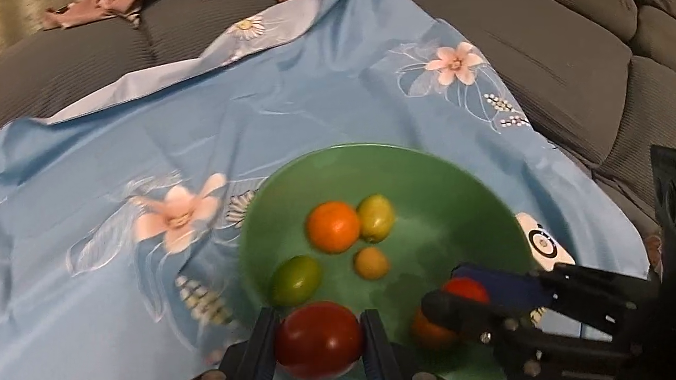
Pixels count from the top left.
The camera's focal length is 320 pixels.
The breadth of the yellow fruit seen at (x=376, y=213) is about 0.032 meters.
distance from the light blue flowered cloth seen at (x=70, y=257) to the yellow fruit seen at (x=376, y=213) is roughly 0.286 meters
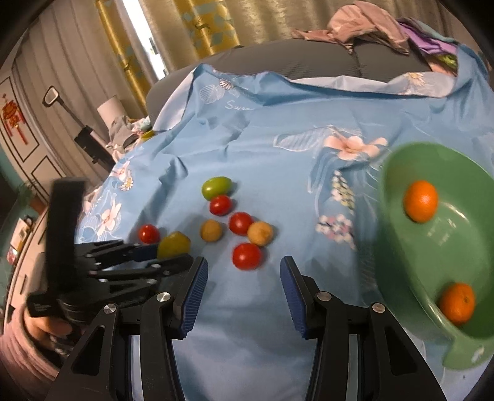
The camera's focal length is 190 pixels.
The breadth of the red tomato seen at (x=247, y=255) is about 0.028 meters.
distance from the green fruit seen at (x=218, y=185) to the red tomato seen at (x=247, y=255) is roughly 0.117 meters
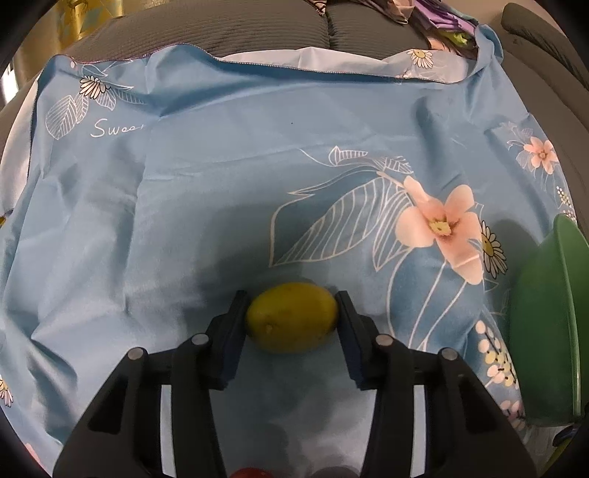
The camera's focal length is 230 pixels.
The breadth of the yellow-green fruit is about 0.042 meters.
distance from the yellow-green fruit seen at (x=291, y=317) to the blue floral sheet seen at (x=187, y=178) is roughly 0.139 meters
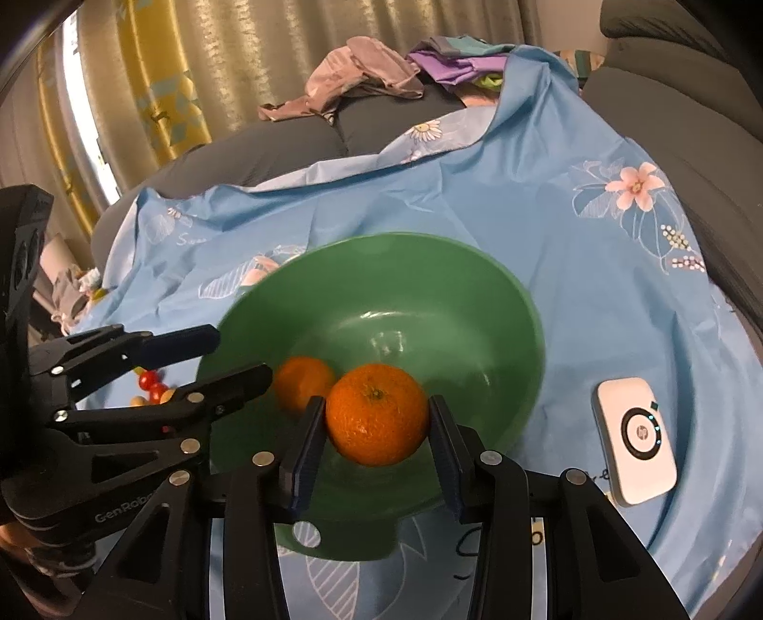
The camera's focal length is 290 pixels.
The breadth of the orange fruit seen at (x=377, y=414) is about 0.037 meters.
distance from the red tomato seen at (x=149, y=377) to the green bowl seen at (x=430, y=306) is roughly 0.318 meters
